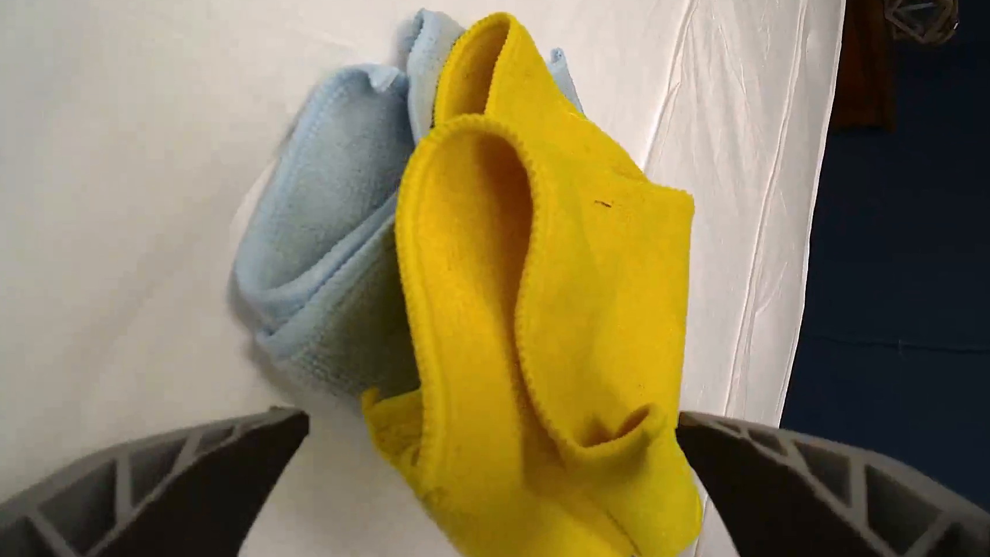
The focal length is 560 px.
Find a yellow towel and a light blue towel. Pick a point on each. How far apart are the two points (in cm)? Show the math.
Yellow towel: pixel (542, 256), depth ≈ 11.6 cm
Light blue towel: pixel (315, 260), depth ≈ 13.9 cm
Gap across the image ≈ 5.5 cm
Depth gap = 13.9 − 11.6 = 2.3 cm
Distance = √(gap across the image² + depth gap²) = √(5.5² + 2.3²) = 6.0 cm
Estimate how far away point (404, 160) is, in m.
0.16
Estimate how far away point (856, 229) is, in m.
1.47
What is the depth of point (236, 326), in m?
0.13
